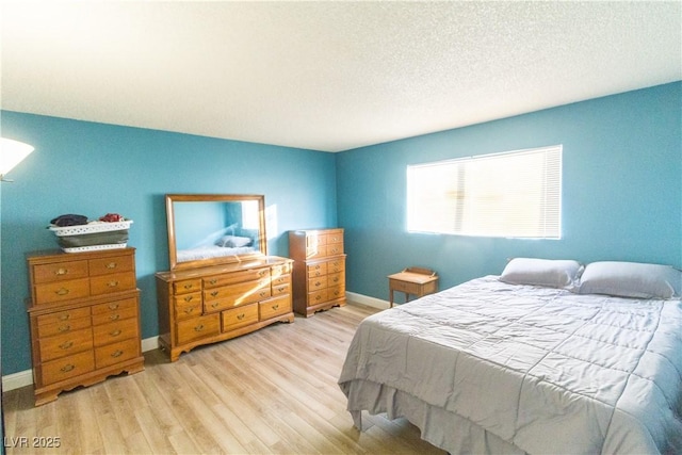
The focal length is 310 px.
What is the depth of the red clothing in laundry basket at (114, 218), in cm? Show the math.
Opposite edges: (98, 219), (127, 219)
Real size ≈ 25.8 cm
Size in the image = 127 − 98 = 29 px
Distance from the camera = focal length × real size ÷ size in the image = 310 × 25.8 ÷ 29 = 275.8 cm
